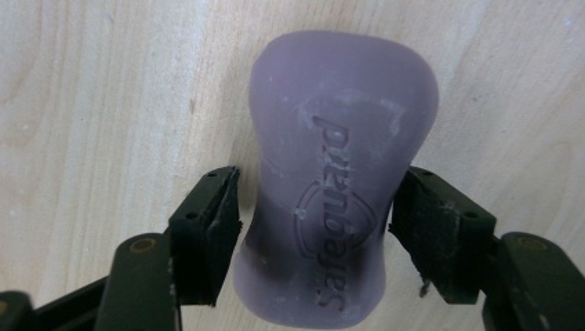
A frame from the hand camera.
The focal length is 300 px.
1. I want to know how far the point at (236, 31) is from the camera.
a: 0.20 m
b: 0.05 m
c: 0.09 m
c
2. From where the camera is, is the point at (482, 112) the more distant one compared to the point at (308, 264)?
a: Yes
b: No
a
3. Find the difference in distance from the camera, the point at (569, 134) versus the point at (398, 111).
a: 0.02 m
b: 0.08 m
c: 0.04 m
d: 0.15 m
c
4. depth from camera for the point at (382, 75)
a: 0.13 m
b: 0.06 m
c: 0.03 m
b
5. Work out how far the point at (79, 301) is from the camera's viewpoint.
a: 0.03 m
b: 0.11 m
c: 0.06 m
c
